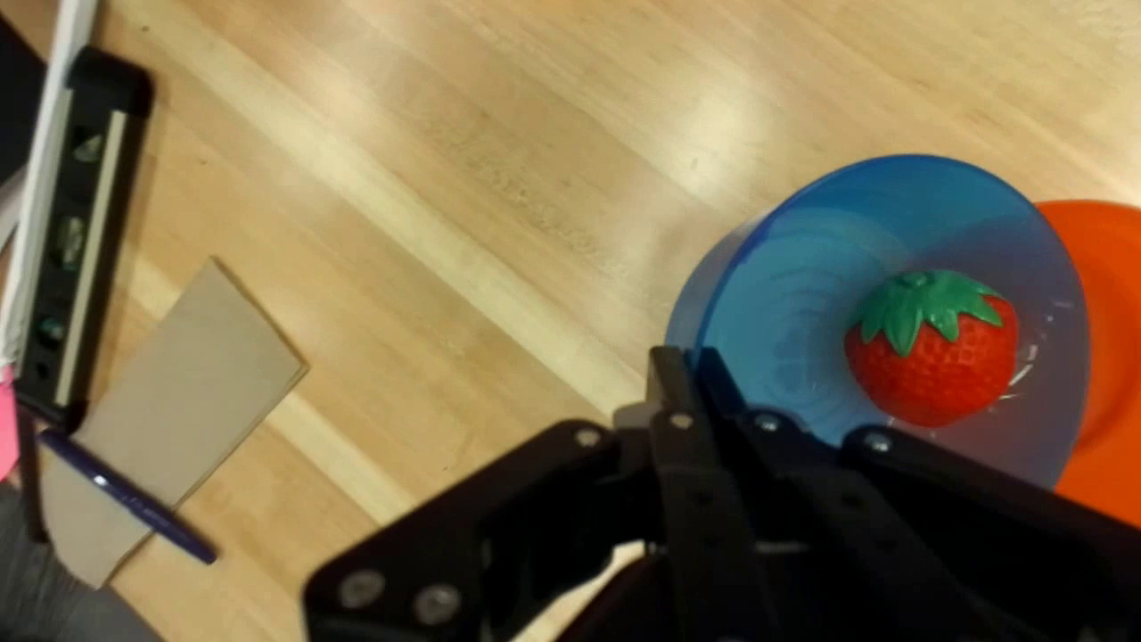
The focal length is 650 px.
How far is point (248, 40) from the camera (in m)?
0.334
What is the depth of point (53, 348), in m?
0.392
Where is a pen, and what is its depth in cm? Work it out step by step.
Location: (129, 500)
Opposite edges: (45, 430), (214, 561)
Apparent size = sqrt((214 - 45)^2 + (561 - 430)^2) = 214 px
Actual size: about 13.7 cm
Distance = focal length * actual size / apparent size = 650 * 13.7 / 214 = 41.6 cm
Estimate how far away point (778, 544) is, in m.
0.099
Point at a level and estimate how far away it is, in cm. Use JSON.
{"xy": [85, 240], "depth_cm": 36.4}
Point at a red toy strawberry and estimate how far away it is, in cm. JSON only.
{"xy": [936, 366], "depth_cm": 18.2}
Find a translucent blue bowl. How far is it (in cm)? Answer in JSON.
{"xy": [775, 275], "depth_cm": 20.2}
